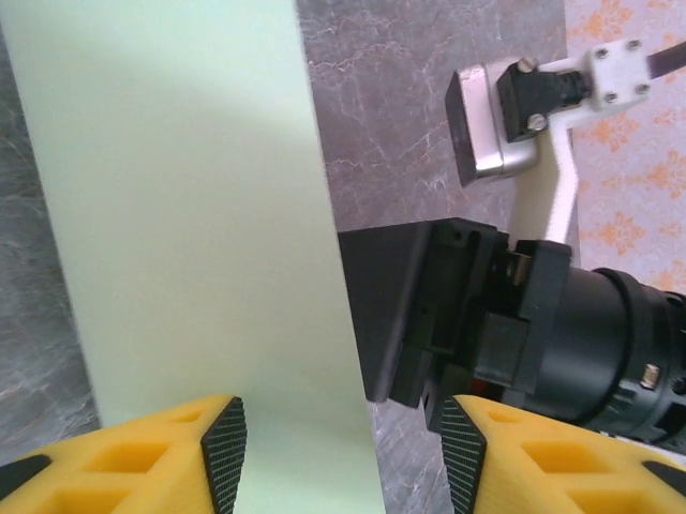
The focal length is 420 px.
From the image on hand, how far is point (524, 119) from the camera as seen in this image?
13.7 centimetres

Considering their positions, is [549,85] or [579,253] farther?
[579,253]

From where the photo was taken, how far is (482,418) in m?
0.077

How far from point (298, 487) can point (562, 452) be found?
0.057 metres

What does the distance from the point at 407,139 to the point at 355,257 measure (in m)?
0.159

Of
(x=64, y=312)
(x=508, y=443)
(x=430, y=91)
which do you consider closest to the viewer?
(x=508, y=443)

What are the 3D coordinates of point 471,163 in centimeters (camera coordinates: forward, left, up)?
(14.8, -4.7, 3.3)

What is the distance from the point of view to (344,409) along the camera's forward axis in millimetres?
92

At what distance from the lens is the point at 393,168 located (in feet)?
0.839

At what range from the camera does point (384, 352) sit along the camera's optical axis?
13.1 cm

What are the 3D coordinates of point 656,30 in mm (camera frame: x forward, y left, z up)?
(525, -399, 285)

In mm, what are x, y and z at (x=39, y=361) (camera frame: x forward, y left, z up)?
(125, 90, -31)

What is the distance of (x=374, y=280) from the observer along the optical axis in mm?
131

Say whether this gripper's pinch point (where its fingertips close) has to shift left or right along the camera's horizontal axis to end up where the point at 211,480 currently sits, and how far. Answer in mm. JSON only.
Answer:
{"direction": "left", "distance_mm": 23}

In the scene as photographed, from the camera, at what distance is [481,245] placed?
0.418 feet

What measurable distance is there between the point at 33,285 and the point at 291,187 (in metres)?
0.094

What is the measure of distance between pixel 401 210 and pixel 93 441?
0.709 feet

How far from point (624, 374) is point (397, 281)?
3.05 inches

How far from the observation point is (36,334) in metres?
0.125

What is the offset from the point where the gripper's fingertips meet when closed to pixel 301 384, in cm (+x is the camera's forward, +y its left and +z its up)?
(-0.2, 0.9, 0.7)

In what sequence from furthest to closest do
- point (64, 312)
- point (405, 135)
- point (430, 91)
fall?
point (430, 91) → point (405, 135) → point (64, 312)

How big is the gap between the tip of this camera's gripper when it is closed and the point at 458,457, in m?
0.025

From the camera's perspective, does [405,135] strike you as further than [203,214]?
Yes

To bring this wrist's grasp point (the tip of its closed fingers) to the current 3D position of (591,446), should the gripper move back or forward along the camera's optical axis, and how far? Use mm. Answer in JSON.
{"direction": "back", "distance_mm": 27}

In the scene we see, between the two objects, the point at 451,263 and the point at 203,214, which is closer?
the point at 203,214

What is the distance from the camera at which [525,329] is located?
11.3 centimetres

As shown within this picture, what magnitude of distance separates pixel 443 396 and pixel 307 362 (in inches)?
2.37
